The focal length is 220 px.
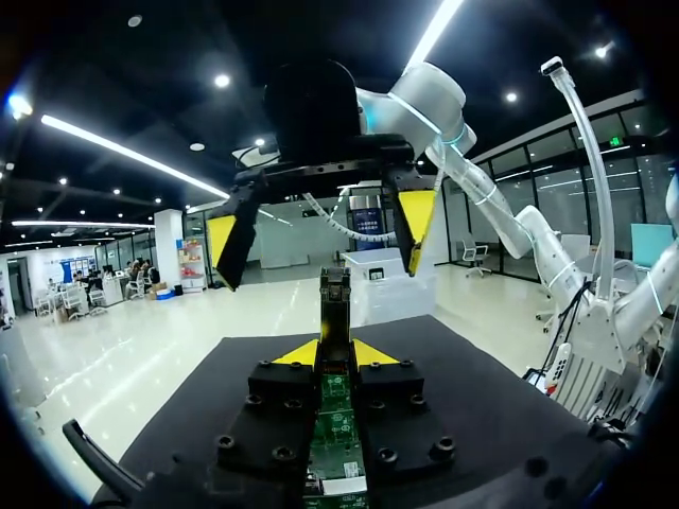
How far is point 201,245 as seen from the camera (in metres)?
5.192

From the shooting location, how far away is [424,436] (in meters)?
0.048

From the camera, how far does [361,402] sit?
0.227 feet

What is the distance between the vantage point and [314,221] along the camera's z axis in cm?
559.9

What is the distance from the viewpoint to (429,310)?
2.489 meters

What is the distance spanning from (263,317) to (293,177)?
3285 mm

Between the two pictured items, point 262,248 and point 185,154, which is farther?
point 262,248

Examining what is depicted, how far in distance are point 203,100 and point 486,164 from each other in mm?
4930

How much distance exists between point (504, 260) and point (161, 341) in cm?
644.8

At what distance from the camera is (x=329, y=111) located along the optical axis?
141 mm

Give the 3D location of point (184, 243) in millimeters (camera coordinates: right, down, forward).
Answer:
(-4320, -410, 5015)

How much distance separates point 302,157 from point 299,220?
5.539 m

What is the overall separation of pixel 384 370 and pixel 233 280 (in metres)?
0.093

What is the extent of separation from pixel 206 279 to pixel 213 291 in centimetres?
38.0

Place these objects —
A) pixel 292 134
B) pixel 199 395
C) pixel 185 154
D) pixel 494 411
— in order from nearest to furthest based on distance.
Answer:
pixel 292 134, pixel 494 411, pixel 199 395, pixel 185 154

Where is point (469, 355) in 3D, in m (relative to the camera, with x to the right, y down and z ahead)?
(0.285, 0.218, 0.406)

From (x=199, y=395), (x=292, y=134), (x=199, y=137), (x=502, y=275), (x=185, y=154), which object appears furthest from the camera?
(x=502, y=275)

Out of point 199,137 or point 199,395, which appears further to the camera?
point 199,137

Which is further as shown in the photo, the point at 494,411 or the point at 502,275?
the point at 502,275

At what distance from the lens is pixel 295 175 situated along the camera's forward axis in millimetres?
160

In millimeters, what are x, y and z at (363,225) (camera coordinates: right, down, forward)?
(492, -754, 5063)

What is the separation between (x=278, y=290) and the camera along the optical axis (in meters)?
4.763

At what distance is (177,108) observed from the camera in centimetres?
163.8
